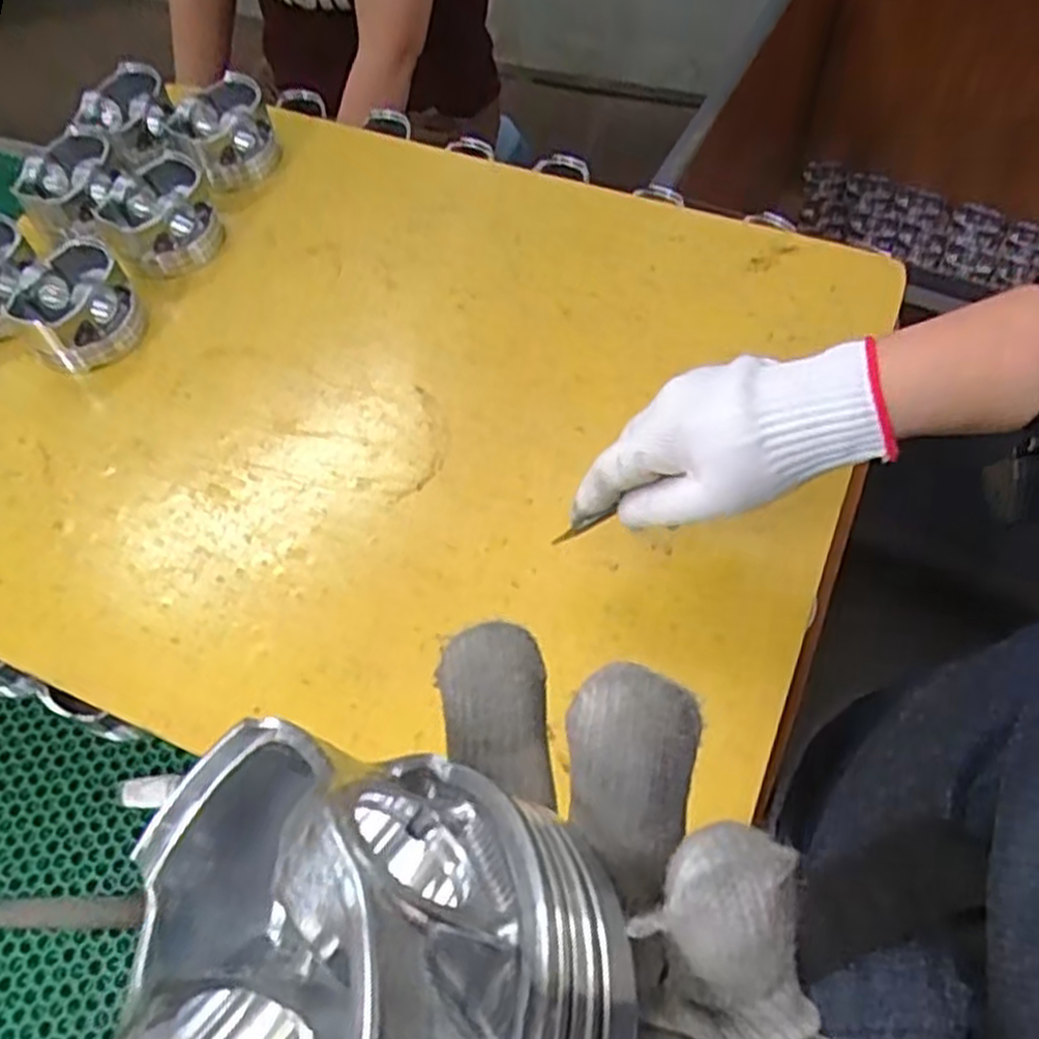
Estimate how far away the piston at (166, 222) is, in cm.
62.9
